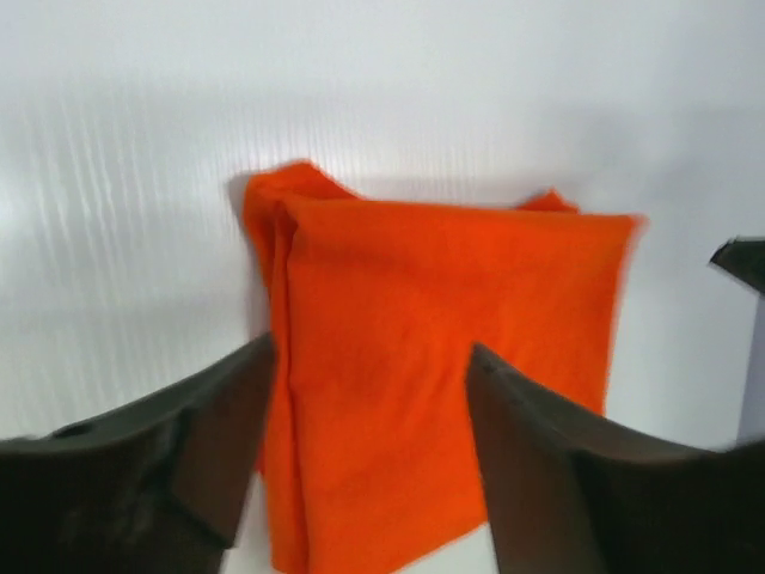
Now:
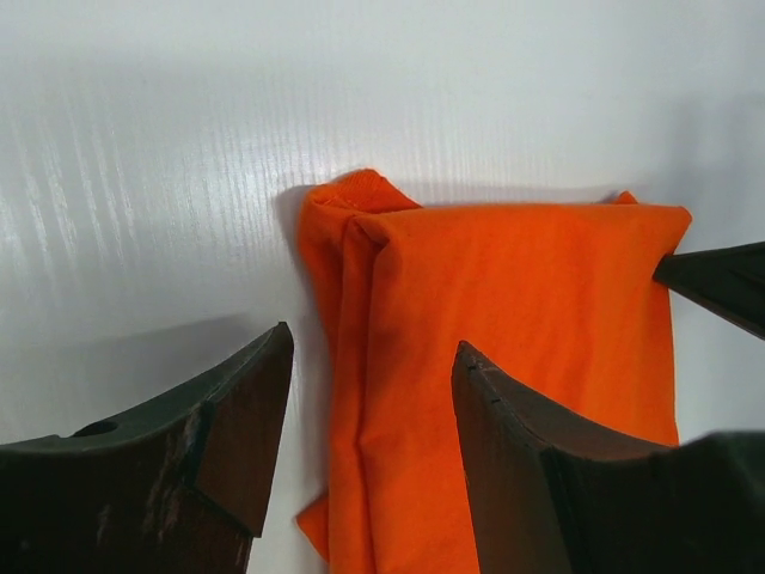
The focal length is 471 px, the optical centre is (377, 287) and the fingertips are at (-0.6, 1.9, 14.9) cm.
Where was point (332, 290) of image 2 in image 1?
[271, 258]
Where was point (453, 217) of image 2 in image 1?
[381, 210]
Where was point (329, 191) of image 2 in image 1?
[269, 179]
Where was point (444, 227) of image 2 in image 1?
[371, 218]
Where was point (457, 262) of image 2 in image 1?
[384, 248]
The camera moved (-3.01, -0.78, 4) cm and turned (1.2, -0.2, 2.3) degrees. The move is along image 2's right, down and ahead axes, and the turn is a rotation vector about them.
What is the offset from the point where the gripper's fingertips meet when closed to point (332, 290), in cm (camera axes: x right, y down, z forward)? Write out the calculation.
Match in image 1: (271, 258)
Lens distortion: small
Without the rotation = (271, 258) rotated by (-1.2, 0.2, -2.3) degrees = (272, 272)
Parallax in x = 272 − 332 = -60 px
Pixels from centre = 272 − 377 = -105 px
Depth = (focal length × move right − pixels from centre × move ahead) ÷ parallax = (471 × (-3.01) − (-105) × 4) ÷ (-60) = (-1417.71 − (-420)) ÷ (-60) = -997.71 ÷ (-60) = 16.6 cm
Right of the camera = (x − centre x) × depth ÷ focal length = (332 − 377) × 16.6 ÷ 471 = -1.6 cm
Down from the camera = (y − centre y) × depth ÷ focal length = (290 − 287) × 16.6 ÷ 471 = 0.1 cm
From the fingertips = (right, down, depth) − fingertips = (-1.6, 0.1, 16.6) − (-0.6, 1.9, 14.9) = (-1.0, -1.8, 1.7) cm
If I closed now, would that point be between the fingertips? no
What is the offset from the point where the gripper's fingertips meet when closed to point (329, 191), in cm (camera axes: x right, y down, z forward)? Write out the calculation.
Match in image 1: (269, 179)
Lens distortion: small
Without the rotation = (269, 179) rotated by (-1.2, 0.2, -2.3) degrees = (267, 194)
Parallax in x = 267 − 329 = -62 px
Pixels from centre = 267 − 377 = -110 px
Depth = (focal length × move right − pixels from centre × move ahead) ÷ parallax = (471 × (-3.01) − (-110) × 4) ÷ (-62) = (-1417.71 − (-440)) ÷ (-62) = -977.71 ÷ (-62) = 15.8 cm
Right of the camera = (x − centre x) × depth ÷ focal length = (329 − 377) × 15.8 ÷ 471 = -1.6 cm
Down from the camera = (y − centre y) × depth ÷ focal length = (191 − 287) × 15.8 ÷ 471 = -3.2 cm
From the fingertips = (right, down, depth) − fingertips = (-1.6, -3.2, 15.8) − (-0.6, 1.9, 14.9) = (-1.0, -5.1, 0.9) cm
If I closed now, would that point be between the fingertips? no
